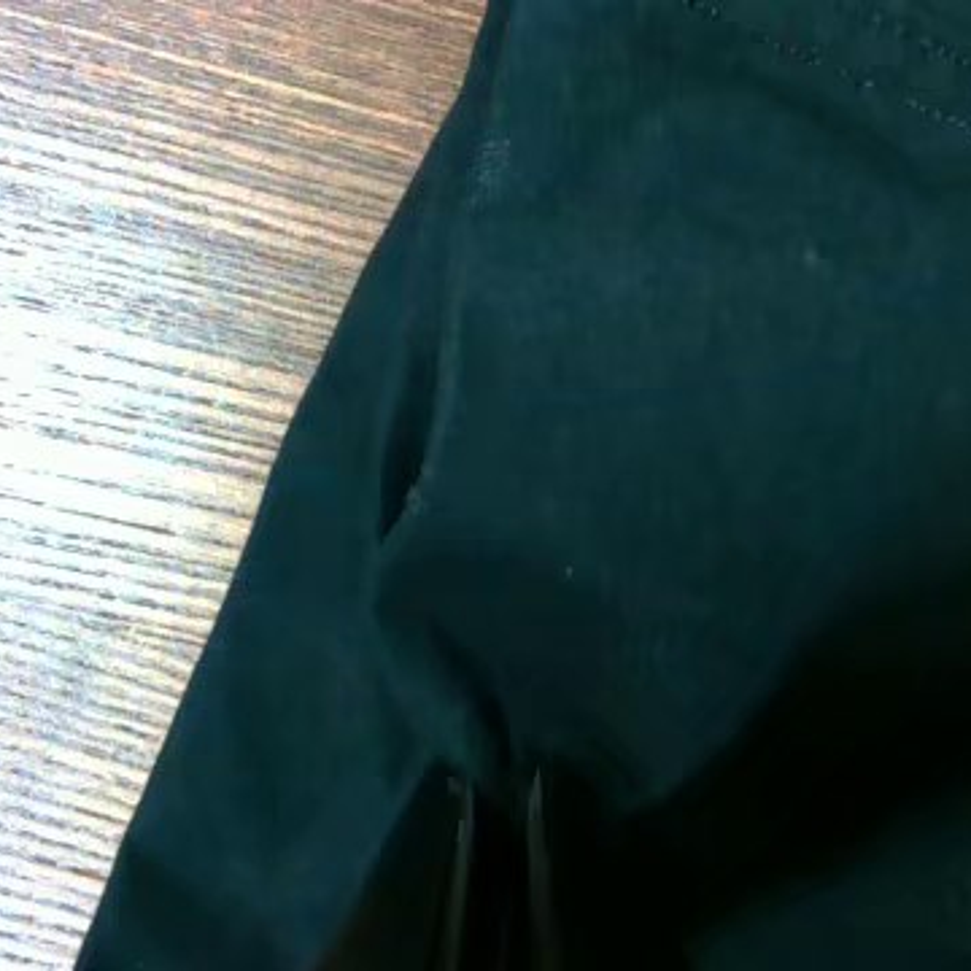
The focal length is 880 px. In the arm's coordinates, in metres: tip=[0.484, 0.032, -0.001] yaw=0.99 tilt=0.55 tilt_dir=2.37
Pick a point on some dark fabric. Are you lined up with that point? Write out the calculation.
Dark fabric: at (818, 500)
Going straight down, the gripper lands at: (496, 781)
Gap right in the picture ~ 0.041 m
Gap up in the picture ~ 0.033 m
Picture right, in the arm's axes = (cos(yaw), sin(yaw)) = (cos(0.99), sin(0.99)) = (0.549, 0.836)
Picture up, in the arm's axes = (-sin(yaw), cos(yaw)) = (-0.836, 0.549)
Move = gap right * picture right + gap up * picture up = 0.041 * (0.549, 0.836) + 0.033 * (-0.836, 0.549) = (-0.005, 0.052) m
Goal = tip + move = (0.484, 0.032) + (-0.005, 0.052) = (0.479, 0.084) m
Length of the move = sqrt((-0.005)**2 + 0.052**2) = 0.052 m
Lined up (within 0.02 m)? 0.052 >= 0.02, so no
